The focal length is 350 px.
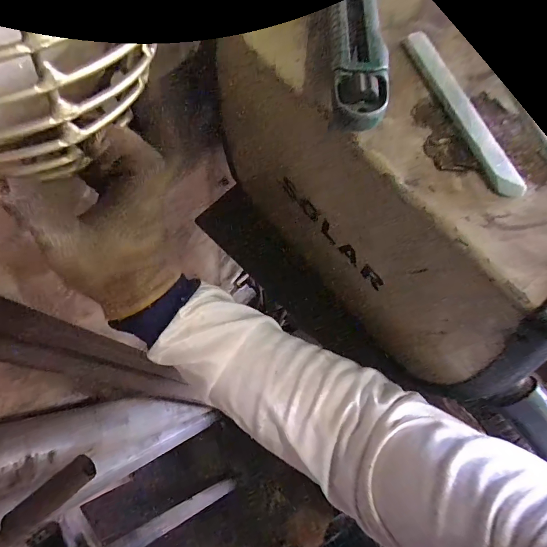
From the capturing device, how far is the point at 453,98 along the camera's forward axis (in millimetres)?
206

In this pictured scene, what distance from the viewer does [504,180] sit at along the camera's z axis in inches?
7.27

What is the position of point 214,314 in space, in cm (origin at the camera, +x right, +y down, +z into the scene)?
(-4.9, 3.4, 28.9)

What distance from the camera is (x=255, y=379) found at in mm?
277

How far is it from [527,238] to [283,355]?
0.601ft

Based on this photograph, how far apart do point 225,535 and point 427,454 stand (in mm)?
1118

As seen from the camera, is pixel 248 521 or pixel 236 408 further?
pixel 248 521

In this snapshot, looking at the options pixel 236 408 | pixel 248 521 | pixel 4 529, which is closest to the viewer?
pixel 236 408

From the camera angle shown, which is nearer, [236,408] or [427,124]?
[427,124]

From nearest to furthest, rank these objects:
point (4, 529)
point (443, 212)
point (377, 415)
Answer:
1. point (443, 212)
2. point (377, 415)
3. point (4, 529)

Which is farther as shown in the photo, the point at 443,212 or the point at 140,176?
the point at 140,176

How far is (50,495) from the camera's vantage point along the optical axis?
408 mm

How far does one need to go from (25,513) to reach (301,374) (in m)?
0.378

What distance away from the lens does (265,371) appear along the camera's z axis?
0.277 m

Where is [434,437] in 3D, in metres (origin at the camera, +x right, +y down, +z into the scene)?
(0.110, 0.112, 0.241)

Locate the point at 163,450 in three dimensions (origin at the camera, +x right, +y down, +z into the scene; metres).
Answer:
(-0.247, 0.399, 0.797)

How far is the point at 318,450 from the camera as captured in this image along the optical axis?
273mm

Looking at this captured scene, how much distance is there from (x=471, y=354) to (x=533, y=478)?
2.94 inches

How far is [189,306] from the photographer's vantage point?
0.276 meters

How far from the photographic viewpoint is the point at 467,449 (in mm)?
229

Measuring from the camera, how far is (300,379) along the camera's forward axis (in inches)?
10.99

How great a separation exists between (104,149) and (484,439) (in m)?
0.306

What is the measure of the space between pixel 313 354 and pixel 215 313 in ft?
0.288
